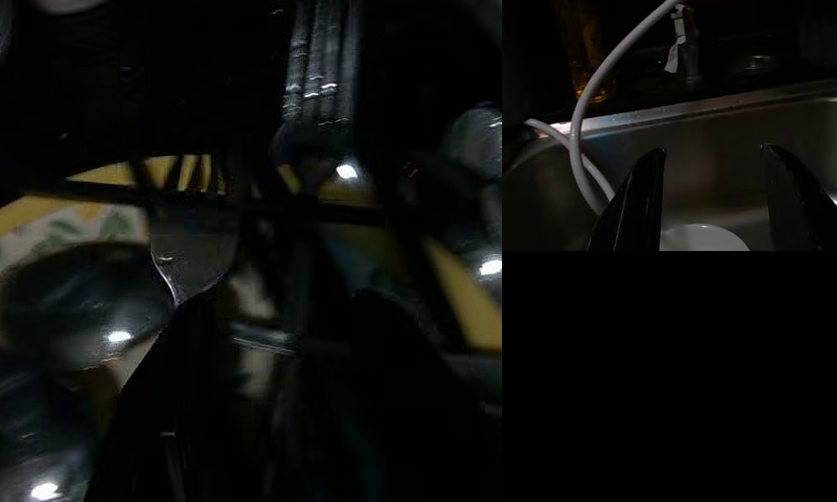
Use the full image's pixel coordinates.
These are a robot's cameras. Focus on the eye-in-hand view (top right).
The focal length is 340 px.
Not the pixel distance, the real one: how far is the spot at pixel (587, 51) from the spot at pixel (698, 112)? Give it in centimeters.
17.9 cm.
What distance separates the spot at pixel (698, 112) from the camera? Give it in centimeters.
47.9 cm.
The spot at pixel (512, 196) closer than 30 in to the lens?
Yes.
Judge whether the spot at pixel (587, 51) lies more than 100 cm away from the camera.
No.
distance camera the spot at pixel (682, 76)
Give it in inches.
20.2 in.
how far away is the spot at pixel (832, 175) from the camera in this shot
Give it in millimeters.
496 mm.
